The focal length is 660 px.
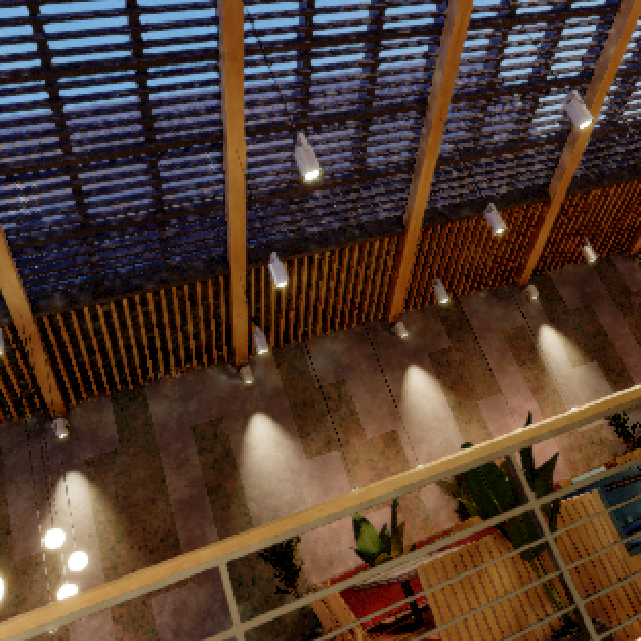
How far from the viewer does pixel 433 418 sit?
10.8 m

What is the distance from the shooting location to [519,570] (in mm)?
3917

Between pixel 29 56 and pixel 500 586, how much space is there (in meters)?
5.77

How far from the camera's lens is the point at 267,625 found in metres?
9.36

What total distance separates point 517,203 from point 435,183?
175 cm

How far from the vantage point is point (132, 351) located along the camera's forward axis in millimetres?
9840

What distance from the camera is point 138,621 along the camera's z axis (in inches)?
360

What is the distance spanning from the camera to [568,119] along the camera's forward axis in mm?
9308

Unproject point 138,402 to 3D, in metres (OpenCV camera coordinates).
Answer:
(-2.68, 1.14, 10.14)

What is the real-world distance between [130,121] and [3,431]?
5194 millimetres

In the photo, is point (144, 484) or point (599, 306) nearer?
point (144, 484)

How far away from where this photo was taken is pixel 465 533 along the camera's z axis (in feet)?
7.10

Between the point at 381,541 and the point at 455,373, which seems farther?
the point at 455,373

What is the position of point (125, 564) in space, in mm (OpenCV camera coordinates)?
(-2543, 3125, 9348)

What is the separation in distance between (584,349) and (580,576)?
8531 mm

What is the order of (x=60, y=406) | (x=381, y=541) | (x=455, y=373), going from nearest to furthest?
(x=381, y=541) → (x=60, y=406) → (x=455, y=373)

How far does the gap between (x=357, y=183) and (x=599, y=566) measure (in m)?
5.98

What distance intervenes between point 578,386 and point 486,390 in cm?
173

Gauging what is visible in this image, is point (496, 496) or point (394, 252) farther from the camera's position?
point (394, 252)

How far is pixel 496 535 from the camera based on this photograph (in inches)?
156

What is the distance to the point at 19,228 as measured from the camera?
7420mm

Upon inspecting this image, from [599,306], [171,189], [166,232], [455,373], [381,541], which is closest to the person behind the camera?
[381,541]

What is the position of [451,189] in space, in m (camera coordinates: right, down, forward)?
(2.07, -2.09, 10.01)
